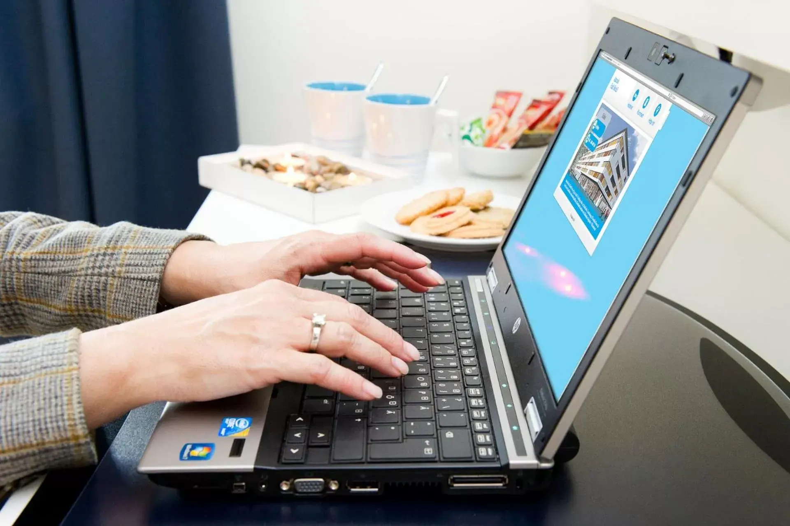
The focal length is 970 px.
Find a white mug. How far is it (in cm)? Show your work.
Position in the image: (405, 129)
Edge pixels: (365, 122), (459, 139)
Apparent span = sqrt((459 - 365)^2 + (139 - 122)^2) = 96 px
Actual span ≈ 10.3 cm
Distance = focal length * actual span / apparent span = 970 * 10.3 / 96 = 104.1 cm
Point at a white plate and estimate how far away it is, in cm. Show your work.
Position in the image: (397, 199)
Edge pixels: (361, 212), (500, 236)
Apparent span = sqrt((500 - 361)^2 + (236 - 212)^2) = 141 px
Actual span ≈ 13.1 cm
Distance = focal length * actual span / apparent span = 970 * 13.1 / 141 = 90.1 cm
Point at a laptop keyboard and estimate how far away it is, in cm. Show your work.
Position in the image: (407, 399)
Edge pixels: (284, 463), (468, 323)
Apparent span = sqrt((468 - 284)^2 + (463 - 323)^2) = 231 px
Actual span ≈ 14.0 cm
Distance = focal length * actual span / apparent span = 970 * 14.0 / 231 = 58.8 cm
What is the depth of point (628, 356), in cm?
67.8
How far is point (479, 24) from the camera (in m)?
1.267
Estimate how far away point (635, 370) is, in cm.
66.1
